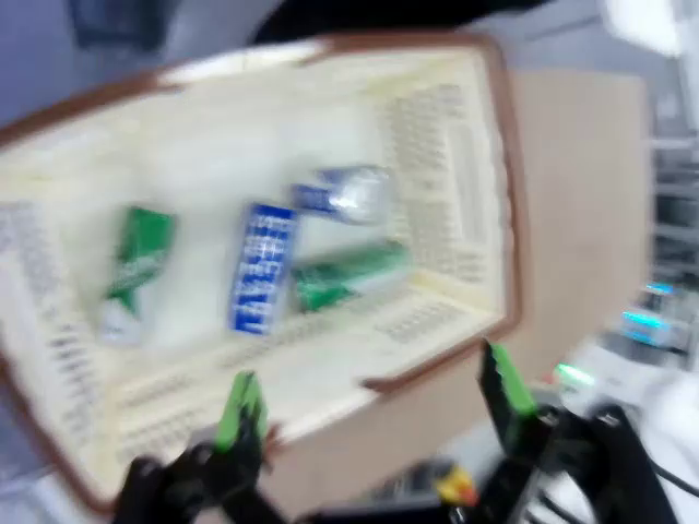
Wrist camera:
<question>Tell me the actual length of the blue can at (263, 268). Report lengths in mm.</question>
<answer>133</answer>
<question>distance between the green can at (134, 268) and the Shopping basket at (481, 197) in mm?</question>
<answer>324</answer>
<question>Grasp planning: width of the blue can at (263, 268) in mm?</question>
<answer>52</answer>
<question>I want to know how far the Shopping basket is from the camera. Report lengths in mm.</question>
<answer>319</answer>
